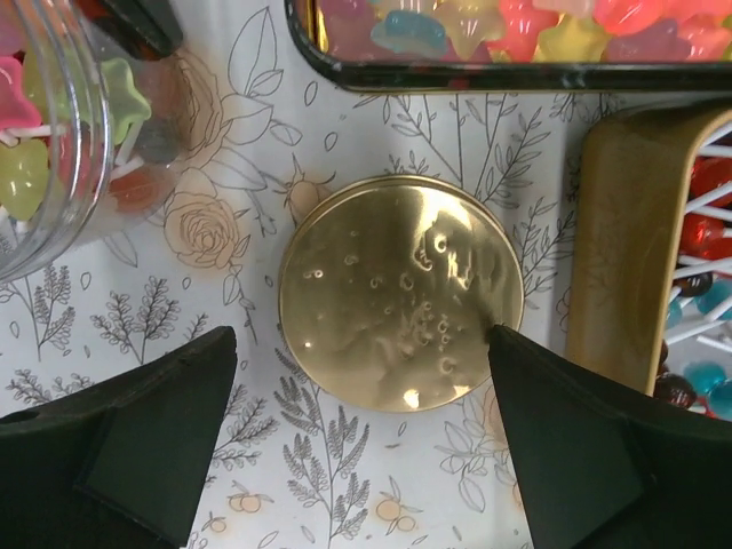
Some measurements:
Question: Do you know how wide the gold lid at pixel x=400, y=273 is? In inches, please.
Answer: 3.2 inches

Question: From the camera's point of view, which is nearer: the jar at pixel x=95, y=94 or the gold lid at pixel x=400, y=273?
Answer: the jar

